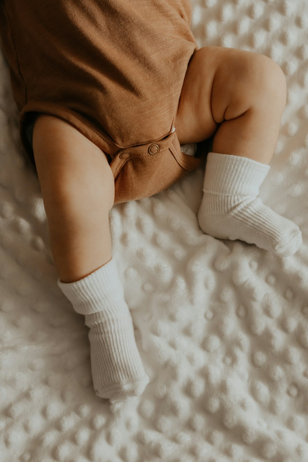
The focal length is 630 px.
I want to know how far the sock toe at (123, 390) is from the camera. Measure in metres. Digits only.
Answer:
0.562
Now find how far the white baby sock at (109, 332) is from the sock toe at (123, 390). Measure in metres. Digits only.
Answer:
0.053
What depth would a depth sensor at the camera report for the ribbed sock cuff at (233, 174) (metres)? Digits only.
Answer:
0.583
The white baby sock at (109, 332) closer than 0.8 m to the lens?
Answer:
yep
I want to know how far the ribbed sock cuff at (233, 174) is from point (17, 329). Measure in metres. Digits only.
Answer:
0.252
